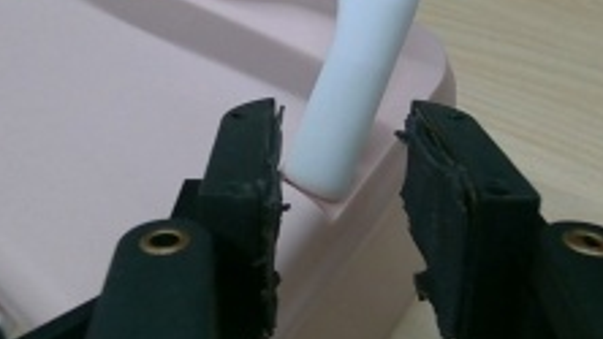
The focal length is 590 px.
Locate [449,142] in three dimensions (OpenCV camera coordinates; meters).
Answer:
(0.022, -0.004, 0.090)

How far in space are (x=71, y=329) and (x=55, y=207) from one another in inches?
4.55

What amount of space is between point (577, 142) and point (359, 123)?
0.768 feet

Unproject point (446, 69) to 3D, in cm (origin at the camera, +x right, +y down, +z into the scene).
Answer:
(4.8, -3.3, 19.2)

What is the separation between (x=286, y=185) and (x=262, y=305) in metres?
0.087

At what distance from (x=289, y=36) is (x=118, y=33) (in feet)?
0.216

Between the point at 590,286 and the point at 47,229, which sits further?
the point at 47,229

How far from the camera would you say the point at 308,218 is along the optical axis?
0.534ft

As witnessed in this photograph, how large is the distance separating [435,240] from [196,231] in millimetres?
36

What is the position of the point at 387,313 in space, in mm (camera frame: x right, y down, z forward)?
(37, 61, 261)

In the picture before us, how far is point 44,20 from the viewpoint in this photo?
22.6 centimetres

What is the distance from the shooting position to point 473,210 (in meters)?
0.076

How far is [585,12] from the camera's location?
1.315 ft

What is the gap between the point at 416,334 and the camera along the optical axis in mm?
292

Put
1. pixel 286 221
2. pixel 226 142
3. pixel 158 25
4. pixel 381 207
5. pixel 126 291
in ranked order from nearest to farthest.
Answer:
pixel 126 291, pixel 226 142, pixel 286 221, pixel 381 207, pixel 158 25

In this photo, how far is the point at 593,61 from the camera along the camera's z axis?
1.229ft

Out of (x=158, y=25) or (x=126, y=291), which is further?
(x=158, y=25)

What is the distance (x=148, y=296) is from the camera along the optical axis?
0.062 metres

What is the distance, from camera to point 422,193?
94mm

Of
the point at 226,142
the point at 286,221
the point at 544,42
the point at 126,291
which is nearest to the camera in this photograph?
the point at 126,291

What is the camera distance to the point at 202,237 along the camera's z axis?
7.1 cm

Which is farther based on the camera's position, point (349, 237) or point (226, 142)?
point (349, 237)

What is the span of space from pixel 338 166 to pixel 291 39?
0.059 meters
